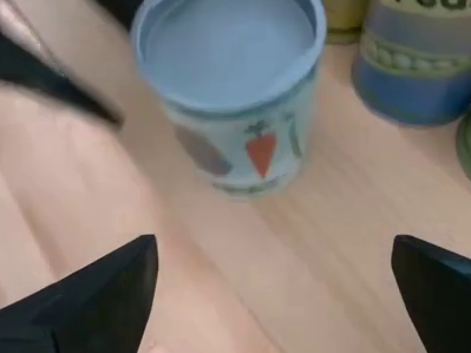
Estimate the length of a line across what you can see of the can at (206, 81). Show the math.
Actual size ≈ 5.6 cm
Edges: (146, 81), (315, 81)
Size in pixels = 315 - 146 = 169 px
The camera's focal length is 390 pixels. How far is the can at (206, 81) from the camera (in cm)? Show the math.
Depth = focal length · actual size / size in pixels = 390 · 5.6 / 169 = 12.9 cm
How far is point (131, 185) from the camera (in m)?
0.36
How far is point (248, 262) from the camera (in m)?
0.18
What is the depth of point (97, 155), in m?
0.38
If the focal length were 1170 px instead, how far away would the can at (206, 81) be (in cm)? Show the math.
Depth = focal length · actual size / size in pixels = 1170 · 5.6 / 169 = 38.8 cm
